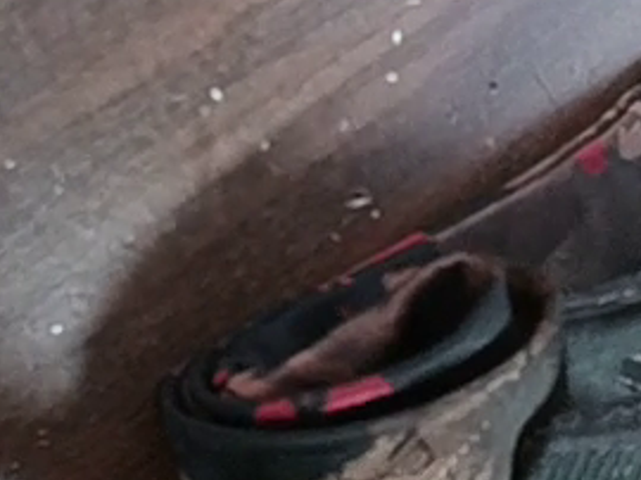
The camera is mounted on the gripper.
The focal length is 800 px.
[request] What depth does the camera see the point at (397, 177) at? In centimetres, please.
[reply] about 13.2 centimetres
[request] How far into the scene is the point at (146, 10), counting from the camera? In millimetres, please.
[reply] about 104 millimetres
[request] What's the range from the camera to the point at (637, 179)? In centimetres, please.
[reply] about 15.0 centimetres
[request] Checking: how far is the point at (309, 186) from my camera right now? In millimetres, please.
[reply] about 122 millimetres
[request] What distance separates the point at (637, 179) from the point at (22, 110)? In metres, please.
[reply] about 0.114 metres
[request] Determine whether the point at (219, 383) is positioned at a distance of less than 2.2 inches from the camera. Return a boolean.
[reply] false
